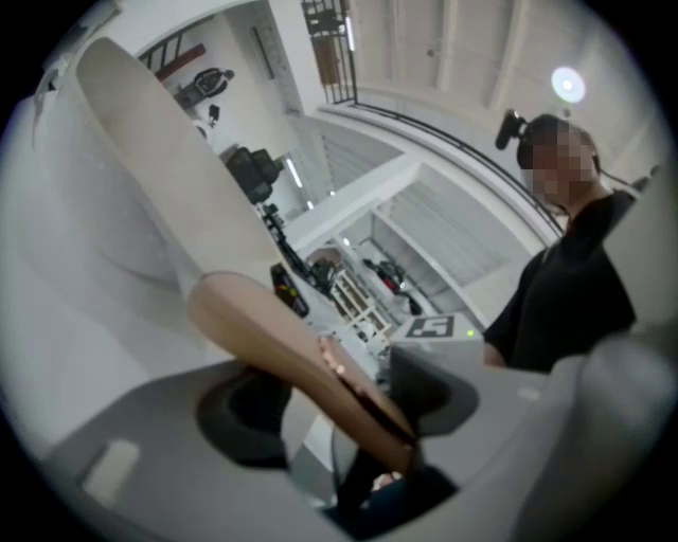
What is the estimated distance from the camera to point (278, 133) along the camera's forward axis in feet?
10.010

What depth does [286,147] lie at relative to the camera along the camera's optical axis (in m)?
3.494

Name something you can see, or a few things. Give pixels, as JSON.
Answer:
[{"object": "handle", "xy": [277, 340]}]

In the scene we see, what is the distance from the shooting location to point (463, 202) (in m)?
1.273

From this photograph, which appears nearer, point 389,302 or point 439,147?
point 389,302

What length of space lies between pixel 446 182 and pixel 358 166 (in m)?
1.826

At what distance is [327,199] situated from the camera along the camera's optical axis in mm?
1290

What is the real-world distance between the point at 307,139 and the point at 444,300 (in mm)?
4169

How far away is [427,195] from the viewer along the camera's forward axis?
6.127 ft

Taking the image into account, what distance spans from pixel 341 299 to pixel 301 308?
573.8 centimetres

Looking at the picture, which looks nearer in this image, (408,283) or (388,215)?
(408,283)

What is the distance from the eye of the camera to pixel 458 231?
1.805 metres

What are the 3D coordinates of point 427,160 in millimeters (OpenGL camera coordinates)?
(906, 1161, -1341)

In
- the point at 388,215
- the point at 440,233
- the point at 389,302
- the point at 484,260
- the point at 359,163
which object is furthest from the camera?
the point at 388,215

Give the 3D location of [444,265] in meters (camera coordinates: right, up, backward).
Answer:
(1.801, 0.111, -2.477)

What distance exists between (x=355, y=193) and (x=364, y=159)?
1.652m

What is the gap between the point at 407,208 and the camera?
2381mm

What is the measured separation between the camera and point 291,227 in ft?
4.059
